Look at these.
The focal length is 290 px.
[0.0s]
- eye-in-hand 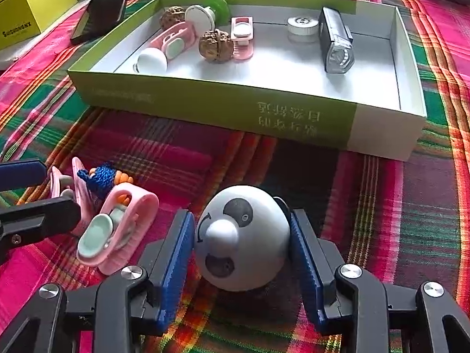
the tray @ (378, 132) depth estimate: 5.4 in
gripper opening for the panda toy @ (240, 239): 1.5 in
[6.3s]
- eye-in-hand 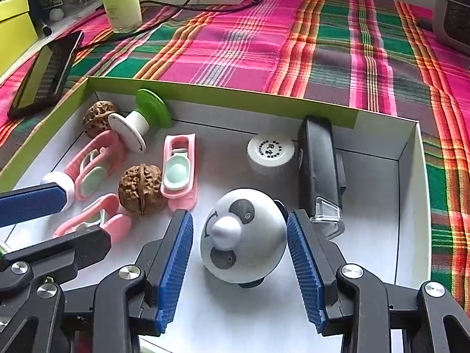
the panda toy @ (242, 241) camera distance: 4.2 in
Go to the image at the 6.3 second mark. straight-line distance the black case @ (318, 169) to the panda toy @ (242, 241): 2.1 in
